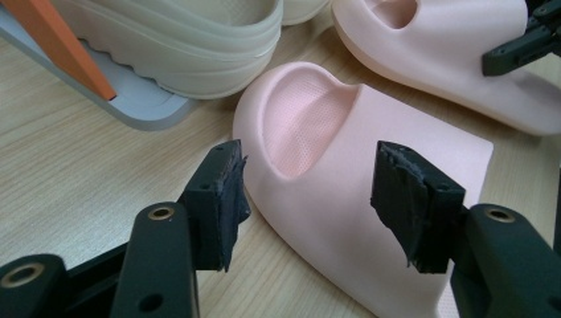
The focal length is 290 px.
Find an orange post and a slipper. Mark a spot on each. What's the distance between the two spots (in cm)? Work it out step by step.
Orange post: at (36, 15), depth ≈ 13.2 cm
Slipper: at (312, 122), depth ≈ 19.1 cm
Difference across the image ≈ 14.1 cm
Depth difference = 19.1 - 13.2 = 5.9 cm
Distance = sqrt(difference across the image^2 + depth difference^2) = sqrt(14.1^2 + 5.9^2) = 15.3 cm
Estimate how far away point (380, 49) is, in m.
0.228
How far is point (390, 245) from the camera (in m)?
0.136
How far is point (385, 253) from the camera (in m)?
0.138
